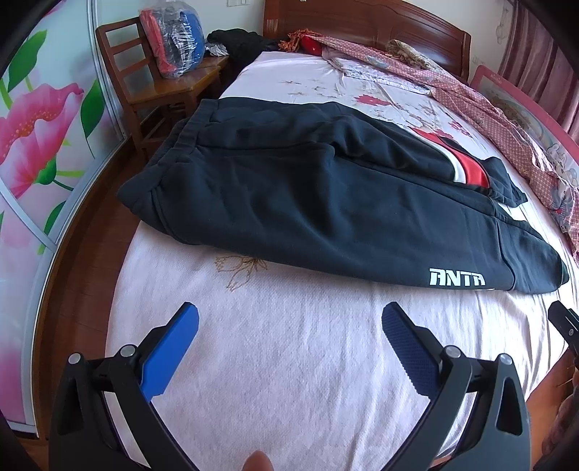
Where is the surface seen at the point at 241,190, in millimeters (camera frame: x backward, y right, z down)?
(-240, -53, -59)

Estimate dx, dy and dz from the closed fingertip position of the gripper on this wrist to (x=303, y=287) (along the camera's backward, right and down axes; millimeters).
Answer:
(-68, 13, 5)

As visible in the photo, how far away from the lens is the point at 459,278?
0.608 ft

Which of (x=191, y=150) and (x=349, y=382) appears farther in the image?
(x=191, y=150)

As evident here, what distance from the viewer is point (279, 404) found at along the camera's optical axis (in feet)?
0.47

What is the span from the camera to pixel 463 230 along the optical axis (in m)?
0.25

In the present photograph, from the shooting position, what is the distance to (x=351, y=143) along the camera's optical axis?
0.27 m

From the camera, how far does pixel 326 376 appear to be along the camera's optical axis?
157 millimetres

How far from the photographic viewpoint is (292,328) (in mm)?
178

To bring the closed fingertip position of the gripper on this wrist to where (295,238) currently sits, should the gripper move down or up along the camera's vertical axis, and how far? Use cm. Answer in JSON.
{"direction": "up", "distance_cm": 3.9}

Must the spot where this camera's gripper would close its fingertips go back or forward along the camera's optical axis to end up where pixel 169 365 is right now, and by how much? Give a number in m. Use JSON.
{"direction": "back", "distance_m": 0.057}

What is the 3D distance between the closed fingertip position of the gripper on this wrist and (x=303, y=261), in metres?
0.06

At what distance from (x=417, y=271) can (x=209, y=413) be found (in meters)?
0.22

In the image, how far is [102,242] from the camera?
0.76 m

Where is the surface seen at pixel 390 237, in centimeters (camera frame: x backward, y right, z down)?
(-22.6, 11.0, -0.7)

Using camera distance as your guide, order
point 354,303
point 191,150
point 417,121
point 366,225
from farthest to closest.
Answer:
point 417,121 > point 191,150 > point 366,225 > point 354,303

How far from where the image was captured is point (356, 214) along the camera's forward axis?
24.0 cm

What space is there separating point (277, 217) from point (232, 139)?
161mm

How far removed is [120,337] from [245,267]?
14.9 cm

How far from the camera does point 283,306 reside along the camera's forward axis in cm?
18.8

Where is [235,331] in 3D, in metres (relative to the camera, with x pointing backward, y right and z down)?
(-0.173, -0.045, 0.074)

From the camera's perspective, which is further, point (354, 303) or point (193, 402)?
point (354, 303)

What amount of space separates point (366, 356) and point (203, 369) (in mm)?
138

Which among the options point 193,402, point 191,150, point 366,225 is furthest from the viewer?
point 191,150

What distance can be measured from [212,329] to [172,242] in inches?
4.11

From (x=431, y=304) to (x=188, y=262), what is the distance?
0.25 m

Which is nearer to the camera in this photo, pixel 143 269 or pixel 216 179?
pixel 143 269
